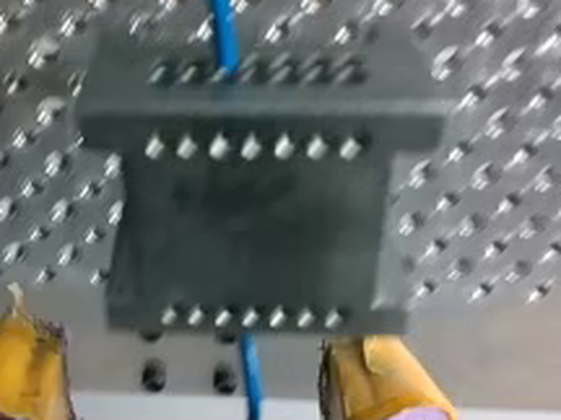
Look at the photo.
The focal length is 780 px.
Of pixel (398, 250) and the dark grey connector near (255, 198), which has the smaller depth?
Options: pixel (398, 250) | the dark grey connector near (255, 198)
the dark grey connector near (255, 198)
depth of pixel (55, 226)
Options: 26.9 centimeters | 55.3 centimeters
26.9 centimeters
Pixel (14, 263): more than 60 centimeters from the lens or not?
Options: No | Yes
No
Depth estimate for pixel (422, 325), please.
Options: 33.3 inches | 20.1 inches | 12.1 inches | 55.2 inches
12.1 inches
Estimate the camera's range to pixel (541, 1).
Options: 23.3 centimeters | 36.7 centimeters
23.3 centimeters
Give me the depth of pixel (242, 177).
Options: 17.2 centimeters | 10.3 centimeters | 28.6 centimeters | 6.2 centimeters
10.3 centimeters
